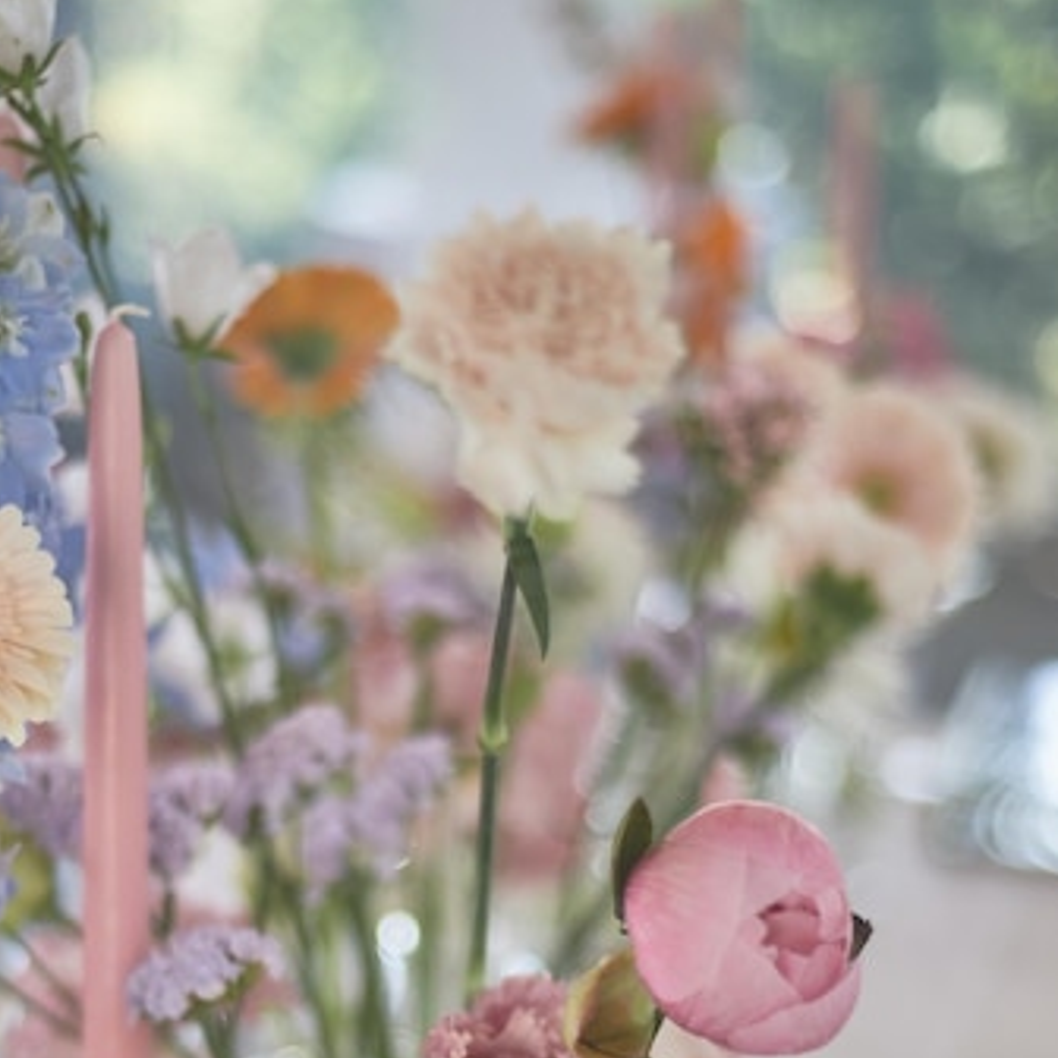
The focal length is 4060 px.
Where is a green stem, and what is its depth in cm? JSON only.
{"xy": [489, 779], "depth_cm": 121.5}
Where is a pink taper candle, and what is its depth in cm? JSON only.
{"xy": [114, 735], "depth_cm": 115.5}
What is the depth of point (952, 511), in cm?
145.8
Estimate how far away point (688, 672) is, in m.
1.465
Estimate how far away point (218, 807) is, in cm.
125.4
